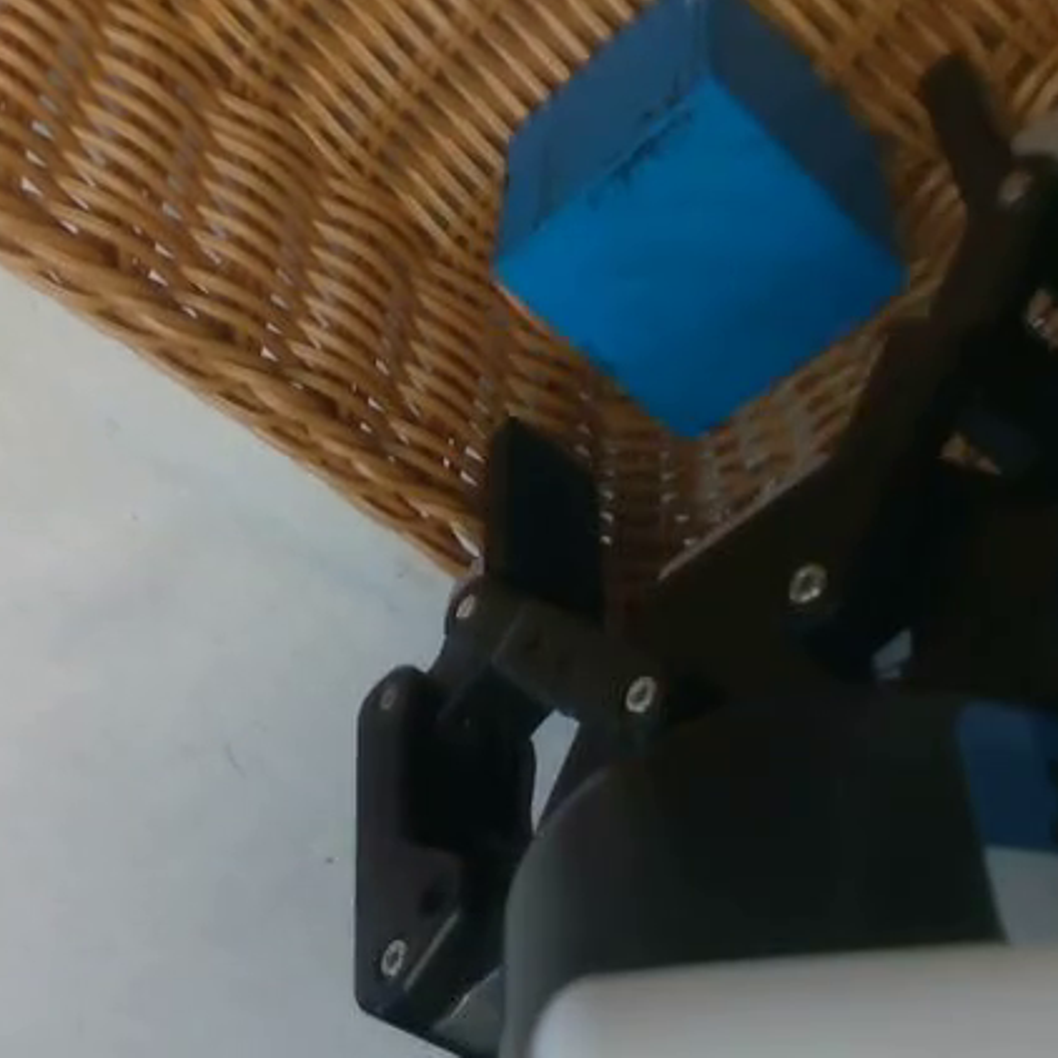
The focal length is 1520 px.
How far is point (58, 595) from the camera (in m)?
0.404
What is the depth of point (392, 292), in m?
0.300
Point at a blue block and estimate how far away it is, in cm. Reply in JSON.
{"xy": [703, 204], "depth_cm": 24.0}
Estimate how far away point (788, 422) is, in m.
0.299
